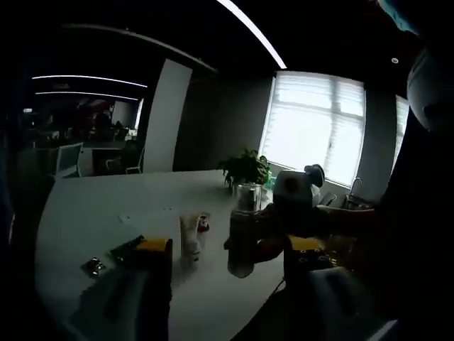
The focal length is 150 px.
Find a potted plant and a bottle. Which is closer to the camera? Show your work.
Potted plant: at (248, 167), depth ≈ 109.9 cm
Bottle: at (243, 241), depth ≈ 14.9 cm
Compare the depths: 14.9 < 109.9
Closer: bottle
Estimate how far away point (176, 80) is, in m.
2.52
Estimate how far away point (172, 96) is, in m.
2.62
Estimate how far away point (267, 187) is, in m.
1.37
